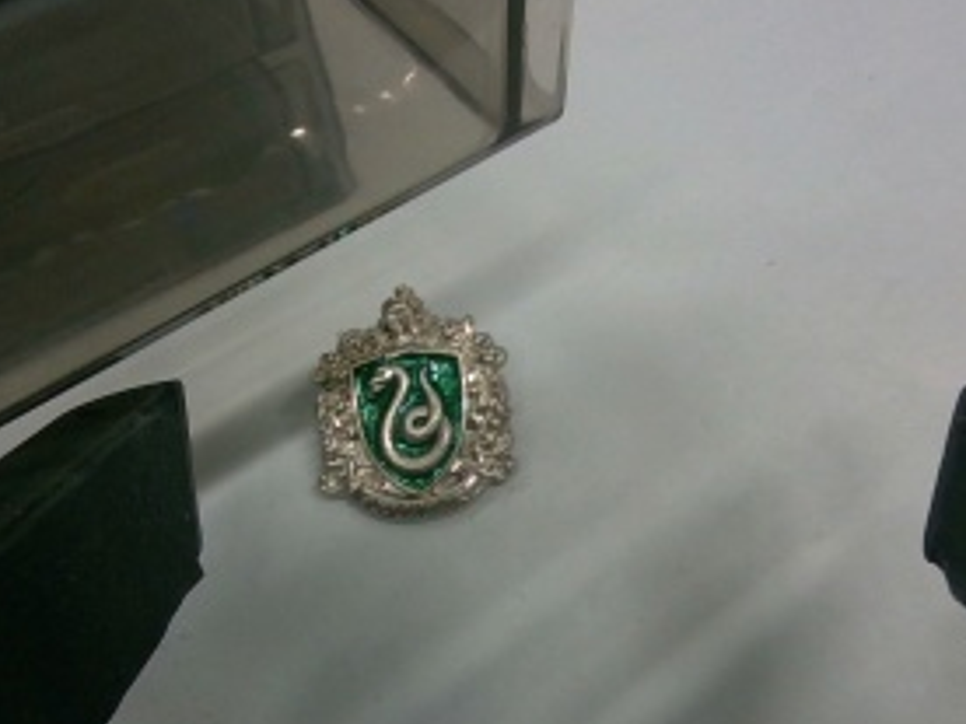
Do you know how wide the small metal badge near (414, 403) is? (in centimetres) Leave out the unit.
3
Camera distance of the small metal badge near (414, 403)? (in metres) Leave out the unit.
0.13
